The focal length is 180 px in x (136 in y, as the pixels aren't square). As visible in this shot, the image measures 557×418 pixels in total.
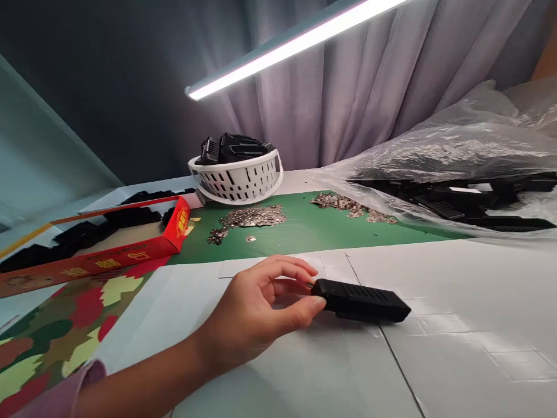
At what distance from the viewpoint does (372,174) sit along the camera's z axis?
11.99 inches

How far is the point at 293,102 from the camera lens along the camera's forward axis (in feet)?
1.290

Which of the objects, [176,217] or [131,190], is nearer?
[176,217]

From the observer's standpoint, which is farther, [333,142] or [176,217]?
[333,142]

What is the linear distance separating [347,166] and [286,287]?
0.970 ft

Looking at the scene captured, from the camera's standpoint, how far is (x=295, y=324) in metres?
0.115

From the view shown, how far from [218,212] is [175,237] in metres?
0.111

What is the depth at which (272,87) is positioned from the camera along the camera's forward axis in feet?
1.145

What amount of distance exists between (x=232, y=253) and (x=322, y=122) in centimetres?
45.2

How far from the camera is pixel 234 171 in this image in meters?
0.317

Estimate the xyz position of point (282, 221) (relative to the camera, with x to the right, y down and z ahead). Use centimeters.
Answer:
(0.7, 2.7, 30.6)

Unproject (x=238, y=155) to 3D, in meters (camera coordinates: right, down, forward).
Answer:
(-0.067, -0.121, 0.303)

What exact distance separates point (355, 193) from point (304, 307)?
24.2cm

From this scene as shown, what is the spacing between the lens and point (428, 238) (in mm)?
226

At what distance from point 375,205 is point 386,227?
4.7 centimetres

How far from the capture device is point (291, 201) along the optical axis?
36.4 centimetres

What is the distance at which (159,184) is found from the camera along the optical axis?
49.9cm

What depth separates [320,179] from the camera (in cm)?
33.0

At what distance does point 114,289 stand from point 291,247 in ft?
0.732

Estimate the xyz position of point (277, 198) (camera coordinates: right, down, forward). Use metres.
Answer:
(-0.002, -0.029, 0.387)
